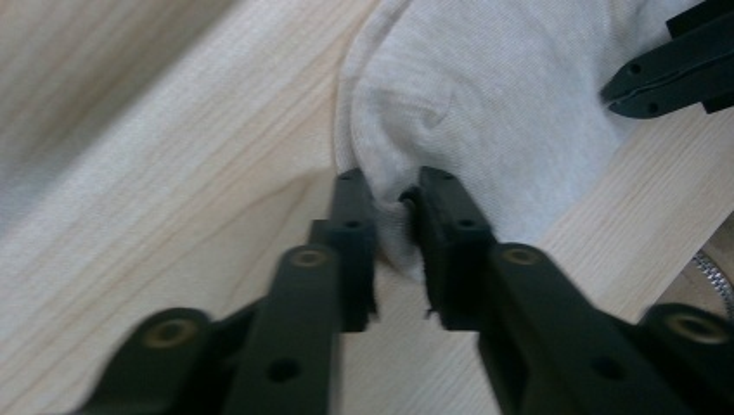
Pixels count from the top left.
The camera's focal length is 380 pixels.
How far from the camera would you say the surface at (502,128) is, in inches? 4.2 inches
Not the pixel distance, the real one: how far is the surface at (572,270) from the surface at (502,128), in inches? 2.3 inches
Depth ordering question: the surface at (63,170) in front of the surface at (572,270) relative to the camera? yes
